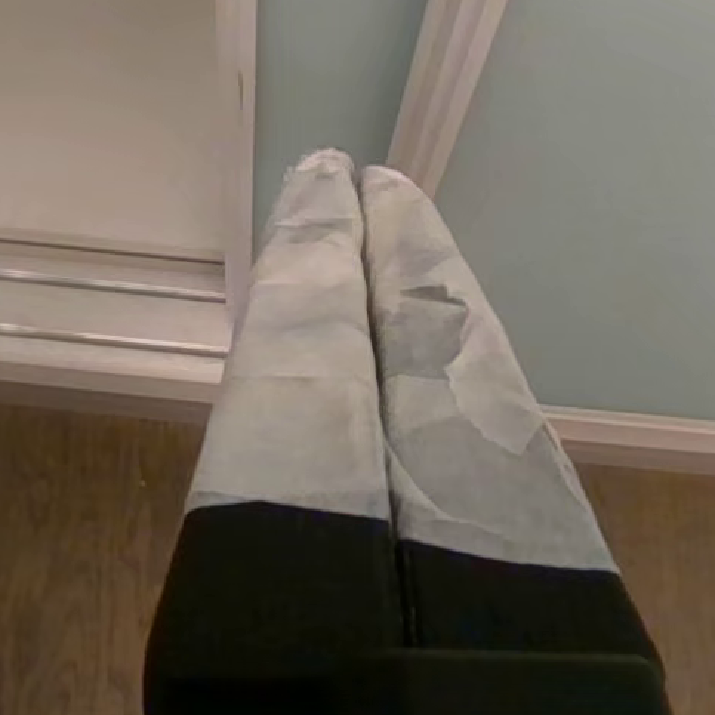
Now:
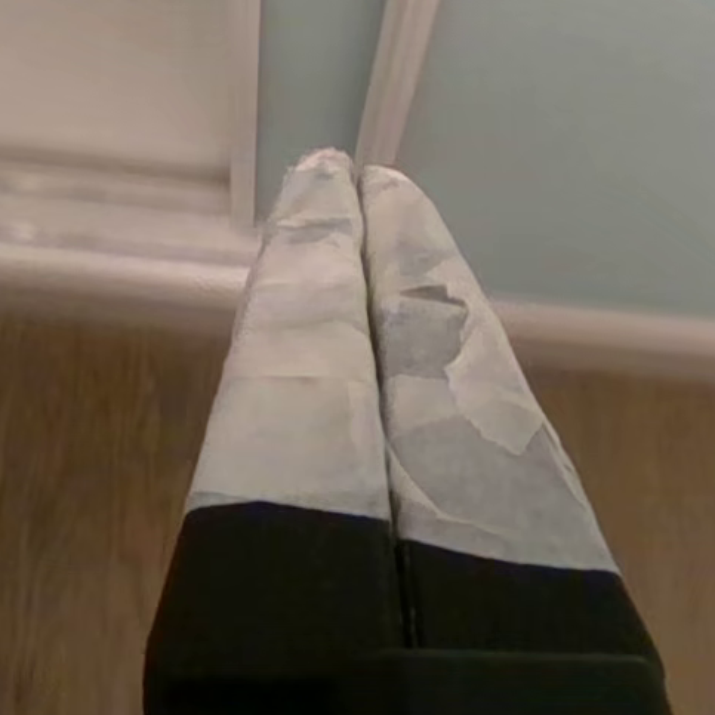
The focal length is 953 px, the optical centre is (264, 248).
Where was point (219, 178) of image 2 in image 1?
[213, 262]
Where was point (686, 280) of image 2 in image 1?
[707, 388]
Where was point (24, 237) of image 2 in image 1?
[7, 331]
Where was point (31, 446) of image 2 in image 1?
[16, 550]
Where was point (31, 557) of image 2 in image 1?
[16, 672]
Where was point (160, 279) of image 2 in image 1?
[151, 375]
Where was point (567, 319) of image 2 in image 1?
[580, 419]
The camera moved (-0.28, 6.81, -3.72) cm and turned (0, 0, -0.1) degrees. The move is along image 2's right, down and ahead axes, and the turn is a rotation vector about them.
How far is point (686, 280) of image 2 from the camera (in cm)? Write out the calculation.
In image 1: (707, 388)
Lens distortion: small
With the camera's turn undone = (707, 388) rotated by (0, 0, 0.1) degrees = (707, 389)
Shift in y = 389 - 280 = 109 px
Pixels from centre = 389 - 248 = 141 px
Depth = (focal length × move down - pixels from centre × move ahead) / shift = (953 × 6.81 - 141 × (-3.72)) / 109 = (6489.93 - (-524.52)) / 109 = 7014.45 / 109 = 64.4 cm
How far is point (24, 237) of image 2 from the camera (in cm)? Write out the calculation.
In image 1: (7, 331)
Lens distortion: small
With the camera's turn undone = (7, 331) rotated by (0, 0, 0.1) degrees = (7, 331)
Shift in y = 331 - 237 = 94 px
Pixels from centre = 331 - 248 = 83 px
Depth = (focal length × move down - pixels from centre × move ahead) / shift = (953 × 6.81 - 83 × (-3.72)) / 94 = (6489.93 - (-308.76)) / 94 = 6798.69 / 94 = 72.3 cm
